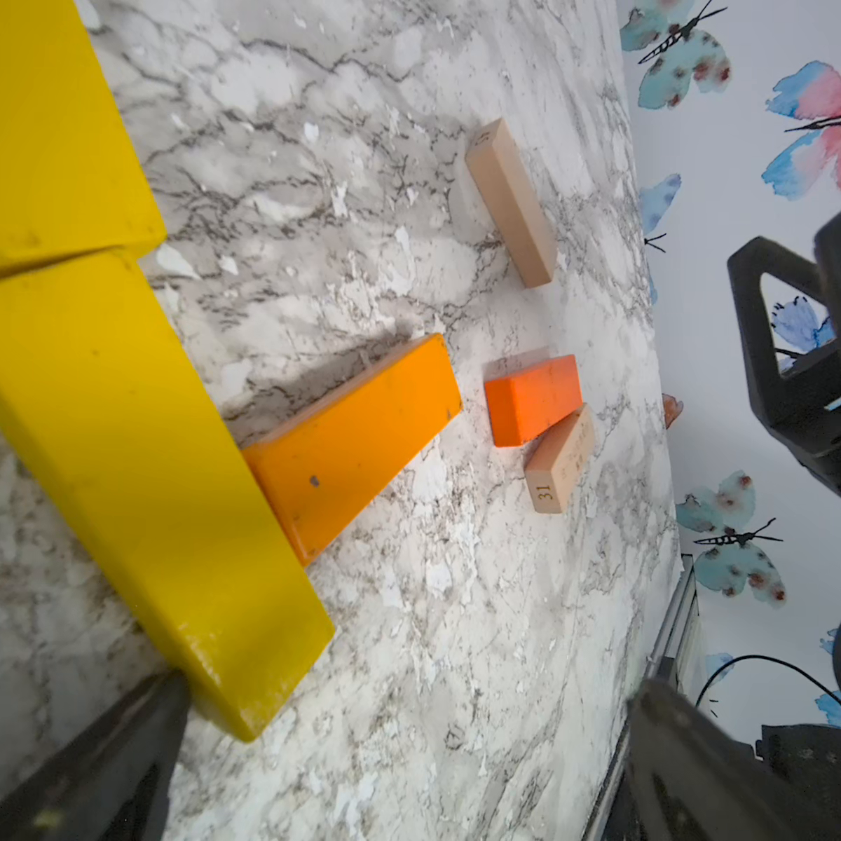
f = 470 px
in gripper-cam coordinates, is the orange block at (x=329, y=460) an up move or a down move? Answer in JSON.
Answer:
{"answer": "up"}
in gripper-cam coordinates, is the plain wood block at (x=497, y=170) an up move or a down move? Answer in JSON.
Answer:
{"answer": "up"}
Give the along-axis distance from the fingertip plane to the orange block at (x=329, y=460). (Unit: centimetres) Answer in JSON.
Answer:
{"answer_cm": 4.5}
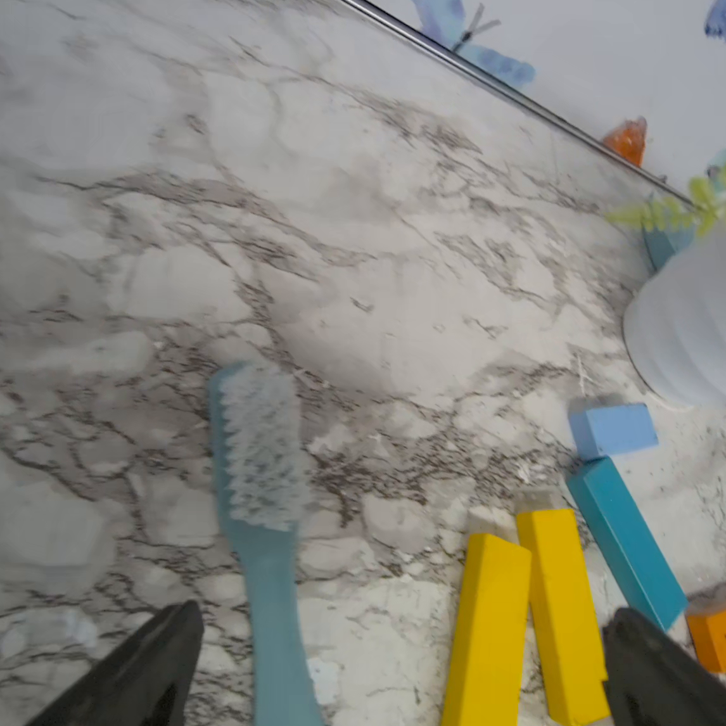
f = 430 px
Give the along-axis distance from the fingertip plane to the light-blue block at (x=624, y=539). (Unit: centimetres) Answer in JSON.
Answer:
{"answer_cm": 11.9}
